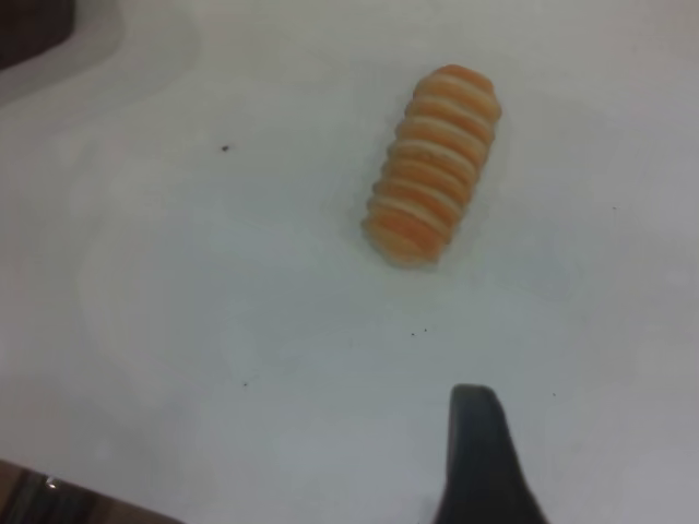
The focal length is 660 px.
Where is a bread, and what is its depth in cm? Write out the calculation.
Pixel: (433, 165)
Edges: (388, 148), (476, 184)
Apparent size = √((476 − 388)² + (184 − 148)²) = 95 px
Real size ≈ 6.2 cm
Depth = focal length × real size / apparent size = 660 × 6.2 / 95 = 43.1 cm
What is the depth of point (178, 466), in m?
0.397
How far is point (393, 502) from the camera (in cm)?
38.7
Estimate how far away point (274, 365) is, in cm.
41.7
